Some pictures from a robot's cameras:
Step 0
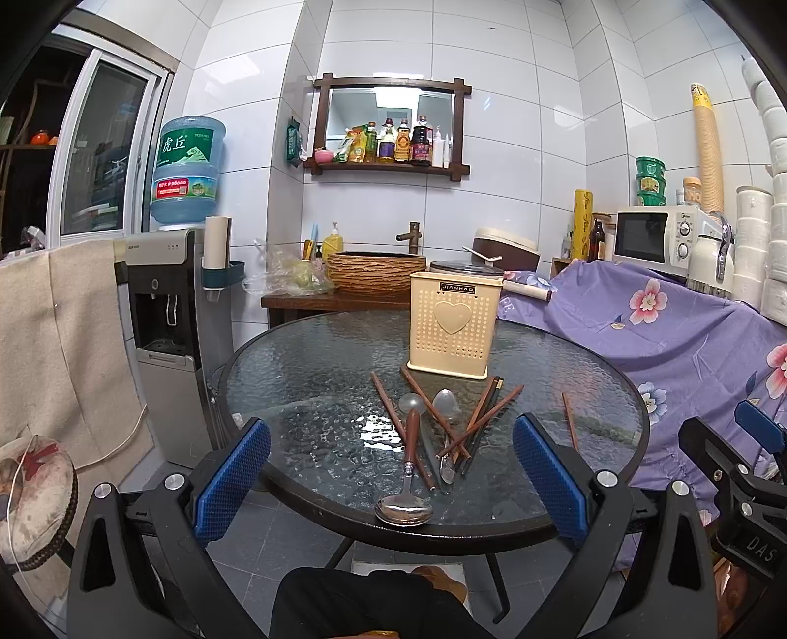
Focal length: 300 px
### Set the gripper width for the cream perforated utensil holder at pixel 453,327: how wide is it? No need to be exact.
13 cm

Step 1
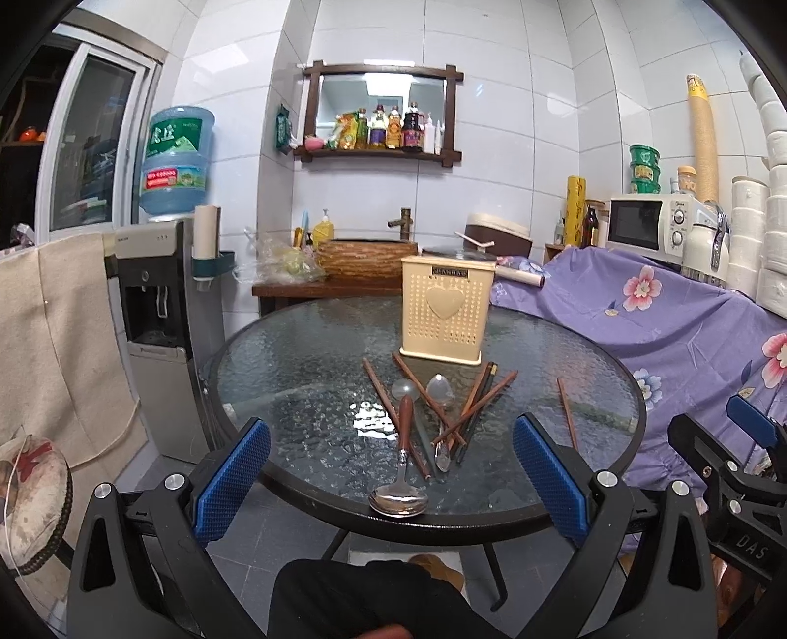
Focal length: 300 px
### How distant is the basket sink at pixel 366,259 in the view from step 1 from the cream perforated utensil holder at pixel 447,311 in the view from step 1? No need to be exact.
60 cm

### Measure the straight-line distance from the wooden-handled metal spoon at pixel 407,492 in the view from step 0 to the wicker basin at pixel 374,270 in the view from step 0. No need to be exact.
84 cm

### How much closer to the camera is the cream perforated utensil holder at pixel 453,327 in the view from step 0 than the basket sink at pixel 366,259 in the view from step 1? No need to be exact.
53 cm

